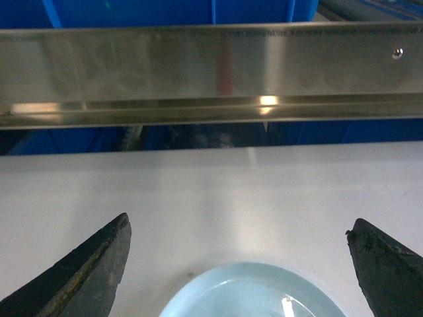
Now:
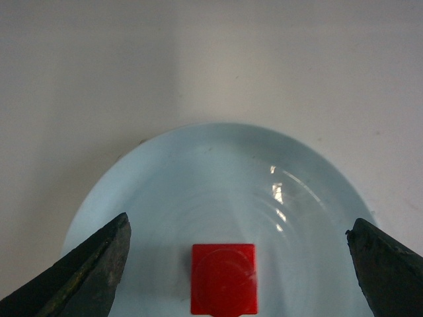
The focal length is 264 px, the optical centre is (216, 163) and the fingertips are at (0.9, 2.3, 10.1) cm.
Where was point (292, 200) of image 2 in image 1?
out of view
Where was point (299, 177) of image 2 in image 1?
[302, 302]
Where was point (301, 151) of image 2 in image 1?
[302, 282]
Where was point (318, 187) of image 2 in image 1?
[316, 309]
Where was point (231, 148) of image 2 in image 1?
[252, 280]
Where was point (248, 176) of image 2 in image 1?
[266, 302]
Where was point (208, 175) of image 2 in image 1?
[237, 301]
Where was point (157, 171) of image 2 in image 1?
[201, 298]
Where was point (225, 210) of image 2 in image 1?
out of view
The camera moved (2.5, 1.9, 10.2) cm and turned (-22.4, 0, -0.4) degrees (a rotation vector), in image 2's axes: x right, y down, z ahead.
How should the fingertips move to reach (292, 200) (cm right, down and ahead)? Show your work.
In image 1: out of view, so can't triangulate
Depth by eye ≈ 17.1 cm
Right of the camera = (x − centre x) × depth ÷ focal length = (292 − 216) × 17.1 ÷ 264 = 4.9 cm
Down from the camera = (y − centre y) × depth ÷ focal length = (200 − 163) × 17.1 ÷ 264 = 2.4 cm
Offset = (right, down, depth) − fingertips = (4.9, 2.4, 17.1) − (0.9, 2.3, 10.1) = (4.0, 0.1, 7.0) cm
Between the fingers? no
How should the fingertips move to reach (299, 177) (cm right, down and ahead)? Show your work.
In image 1: (302, 302)
Lens distortion: small, but there's too little parallax to triangulate reliably
Depth by eye ≈ 17.4 cm
Right of the camera = (x − centre x) × depth ÷ focal length = (299 − 216) × 17.4 ÷ 264 = 5.5 cm
Down from the camera = (y − centre y) × depth ÷ focal length = (177 − 163) × 17.4 ÷ 264 = 0.9 cm
Offset = (right, down, depth) − fingertips = (5.5, 0.9, 17.4) − (0.9, 2.3, 10.1) = (4.6, -1.4, 7.3) cm
Between the fingers? no
